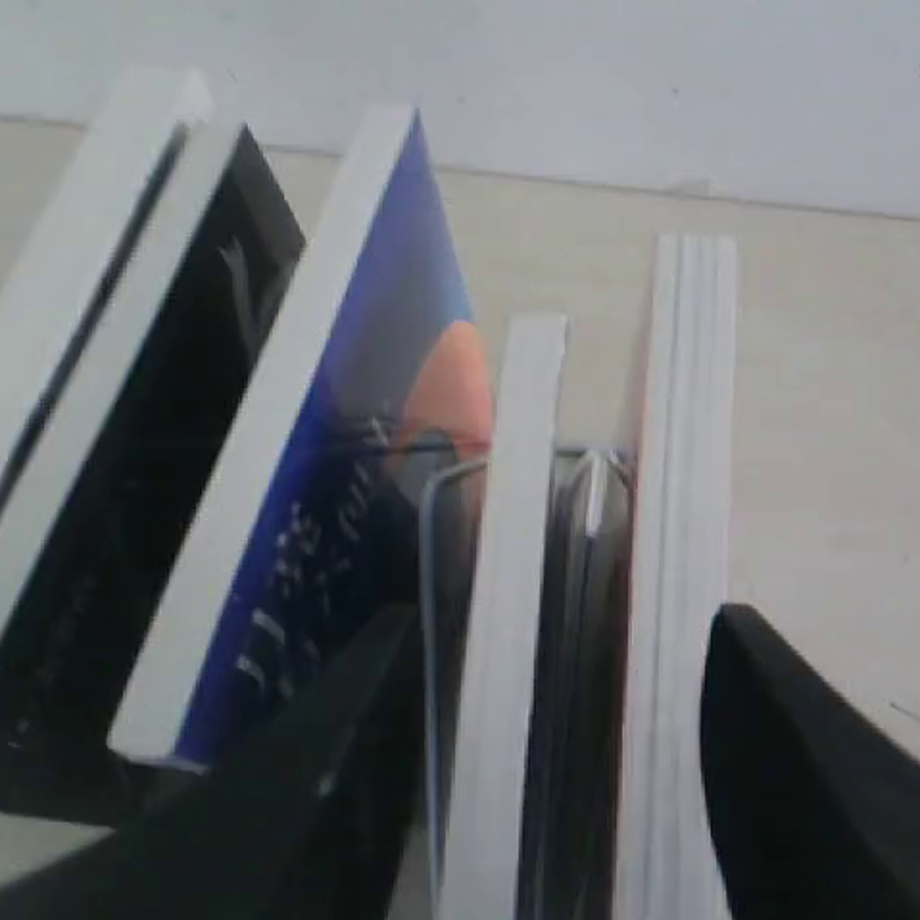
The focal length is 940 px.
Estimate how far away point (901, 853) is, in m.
0.07
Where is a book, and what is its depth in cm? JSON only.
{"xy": [73, 565], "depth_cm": 17.2}
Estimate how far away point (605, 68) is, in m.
0.40
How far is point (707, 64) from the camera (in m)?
0.39
